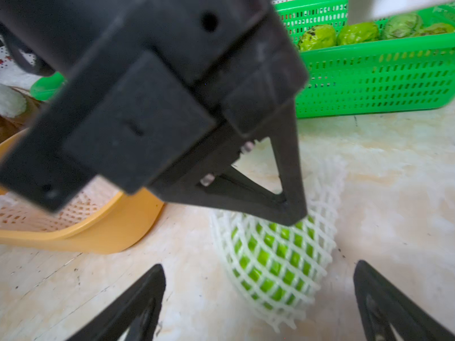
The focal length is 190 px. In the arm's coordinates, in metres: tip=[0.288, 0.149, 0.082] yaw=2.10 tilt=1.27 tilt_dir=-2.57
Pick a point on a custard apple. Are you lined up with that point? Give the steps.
Custard apple: at (264, 283)
Where the gripper would land if it went straight down: (264, 294)
Offset right in the picture ≈ 0.001 m
Offset up in the picture ≈ 0.005 m
Picture right, in the arm's axes = (cos(yaw), sin(yaw)) = (cos(2.10), sin(2.10)) = (-0.505, 0.863)
Picture up, in the arm's axes = (-sin(yaw), cos(yaw)) = (-0.863, -0.505)
Move = offset right * picture right + offset up * picture up = 0.001 * (-0.505, 0.863) + 0.005 * (-0.863, -0.505) = (-0.005, -0.002) m
Goal = tip + move = (0.288, 0.149) + (-0.005, -0.002) = (0.283, 0.147) m
Length of the move = sqrt((-0.005)^2 + (-0.002)^2) = 0.005 m
Lined up (within 0.02 m)? 0.005 < 0.02, so yes
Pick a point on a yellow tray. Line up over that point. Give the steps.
Yellow tray: at (113, 233)
Where the gripper would land if it went straight down: (264, 294)
Offset right in the picture ≈ -0.133 m
Offset up in the picture ≈ 0.050 m
Picture right, in the arm's axes = (cos(yaw), sin(yaw)) = (cos(2.10), sin(2.10)) = (-0.505, 0.863)
Picture up, in the arm's axes = (-sin(yaw), cos(yaw)) = (-0.863, -0.505)
Move = offset right * picture right + offset up * picture up = -0.133 * (-0.505, 0.863) + 0.050 * (-0.863, -0.505) = (0.024, -0.140) m
Goal = tip + move = (0.288, 0.149) + (0.024, -0.140) = (0.312, 0.009) m
Length of the move = sqrt(0.024^2 + (-0.140)^2) = 0.142 m
Lined up before the move (within 0.02 m)? 0.142 >= 0.02, so no
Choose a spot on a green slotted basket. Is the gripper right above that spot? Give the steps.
Green slotted basket: at (394, 74)
Where the gripper would land if it went straight down: (264, 294)
Offset right in the picture ≈ 0.158 m
Offset up in the picture ≈ 0.194 m
Picture right, in the arm's axes = (cos(yaw), sin(yaw)) = (cos(2.10), sin(2.10)) = (-0.505, 0.863)
Picture up, in the arm's axes = (-sin(yaw), cos(yaw)) = (-0.863, -0.505)
Move = offset right * picture right + offset up * picture up = 0.158 * (-0.505, 0.863) + 0.194 * (-0.863, -0.505) = (-0.247, 0.038) m
Goal = tip + move = (0.288, 0.149) + (-0.247, 0.038) = (0.041, 0.187) m
Length of the move = sqrt((-0.247)^2 + 0.038^2) = 0.250 m
Lined up (within 0.02 m)? 0.250 >= 0.02, so no
